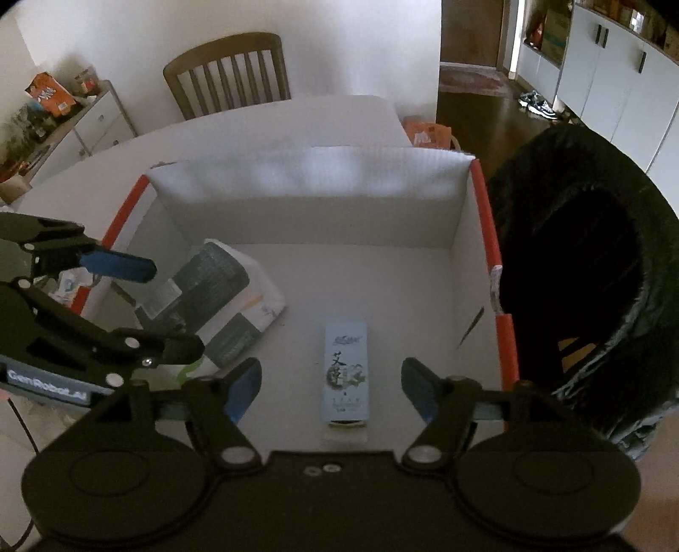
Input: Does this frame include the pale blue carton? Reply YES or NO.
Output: YES
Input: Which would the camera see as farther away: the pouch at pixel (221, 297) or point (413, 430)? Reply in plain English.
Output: The pouch at pixel (221, 297), it's more distant.
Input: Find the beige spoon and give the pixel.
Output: I can't find the beige spoon in this picture.
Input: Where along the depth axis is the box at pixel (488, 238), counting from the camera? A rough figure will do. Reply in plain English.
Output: It's 16 cm away.
